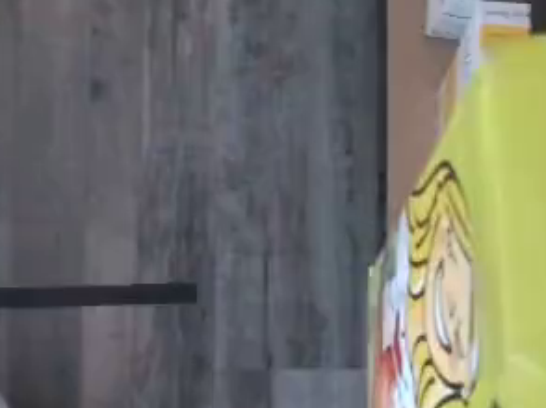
Prompt: Depth of point (446, 69) from the viewer? Tell me briefly.
Response: 1.023 metres from the camera.

Prompt: Is the camera more than 0.8 metres away from point (84, 269)?
Response: yes

Prompt: What depth would a depth sensor at the camera report for point (134, 342)? Tell me briefly.
Response: Approximately 1.042 metres.

Prompt: Tell me how far into the scene point (296, 358) sits, measured from the camera. Tell me briefly.
Response: It's about 1.039 metres away.

Prompt: What depth would a depth sensor at the camera report for point (259, 171)? Tell me briefly.
Response: Roughly 1.080 metres.

Prompt: Can you tell how far point (379, 54) is from the camera? Tell me briefly.
Response: Maybe 1.106 metres.

Prompt: What distance separates point (416, 71) from the camera? Tell me briefly.
Response: I'd say 1.023 metres.

